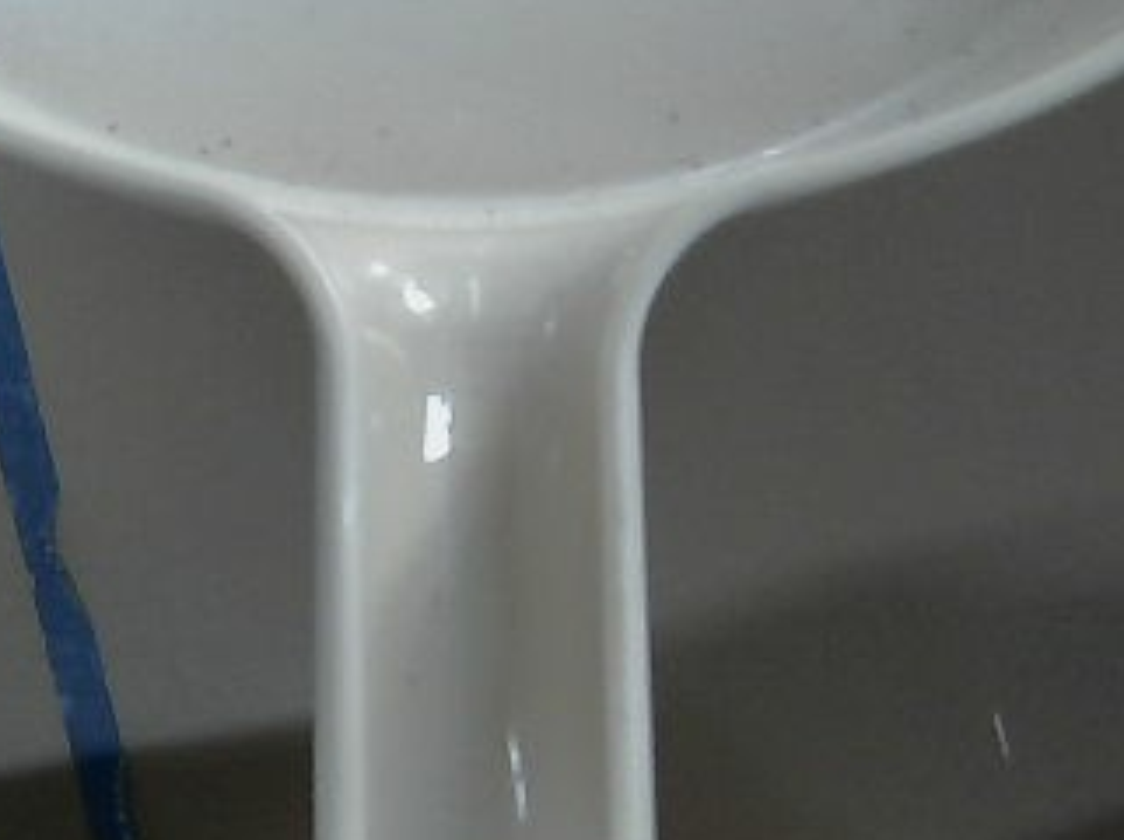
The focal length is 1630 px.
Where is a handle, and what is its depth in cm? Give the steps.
Location: (488, 771)
Opposite edges: (320, 803), (649, 803)
Size in pixels = 649 - 320 = 329 px
True size ≈ 2.9 cm
Depth = focal length · true size / size in pixels = 1630 · 2.9 / 329 = 14.4 cm
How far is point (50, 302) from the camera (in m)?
0.30
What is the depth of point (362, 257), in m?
0.15
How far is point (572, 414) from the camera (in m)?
0.15
